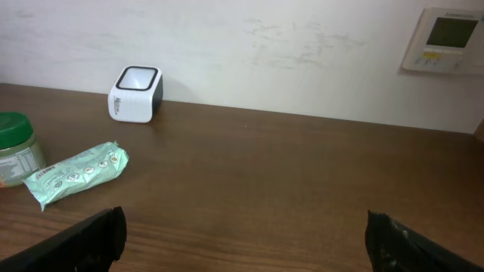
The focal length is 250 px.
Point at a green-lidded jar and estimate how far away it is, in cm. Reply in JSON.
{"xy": [23, 161], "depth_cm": 32.1}
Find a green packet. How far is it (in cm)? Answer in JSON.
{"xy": [96, 165], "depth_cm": 33.3}
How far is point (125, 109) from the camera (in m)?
0.503
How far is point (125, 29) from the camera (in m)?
0.566
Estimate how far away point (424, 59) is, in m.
0.548
